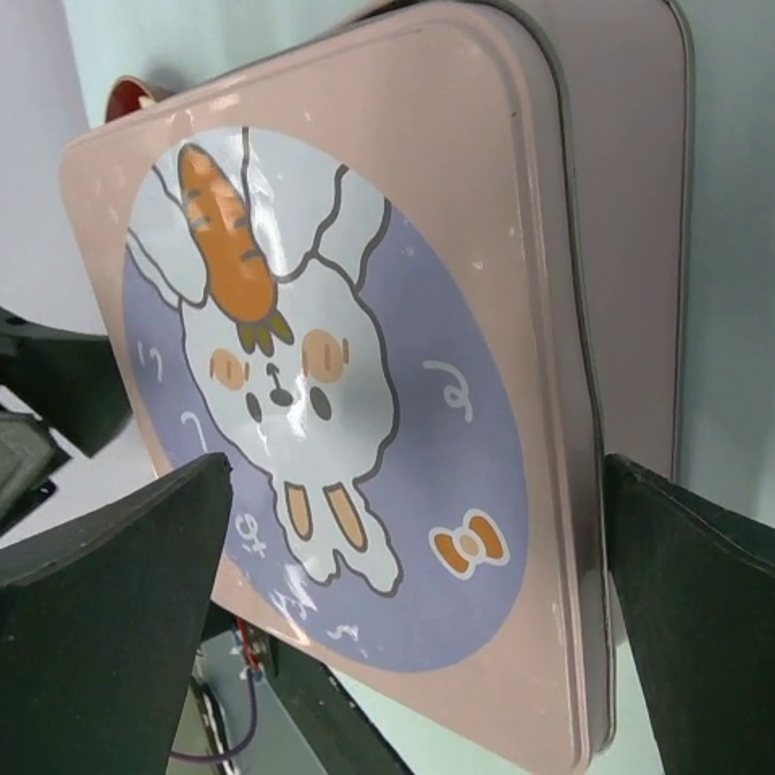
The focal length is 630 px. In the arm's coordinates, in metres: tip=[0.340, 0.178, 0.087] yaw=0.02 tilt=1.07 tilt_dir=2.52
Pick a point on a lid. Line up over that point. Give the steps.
Lid: pixel (325, 242)
Spot straight below the gripper: (412, 463)
Error right in the image: about -0.016 m
Error up in the image: about 0.050 m
Image right, in the arm's axes = (cos(yaw), sin(yaw)) = (cos(0.02), sin(0.02)) = (1.000, 0.020)
Image up, in the arm's axes = (-sin(yaw), cos(yaw)) = (-0.020, 1.000)
Move = error right * image right + error up * image up = -0.016 * (1.000, 0.020) + 0.050 * (-0.020, 1.000) = (-0.017, 0.050) m
Target = tip + move = (0.340, 0.178) + (-0.017, 0.050) = (0.323, 0.228) m
Distance to move = sqrt((-0.017)^2 + 0.050^2) = 0.053 m
Lined up to begin with (within 0.02 m)? 0.053 >= 0.02, so no
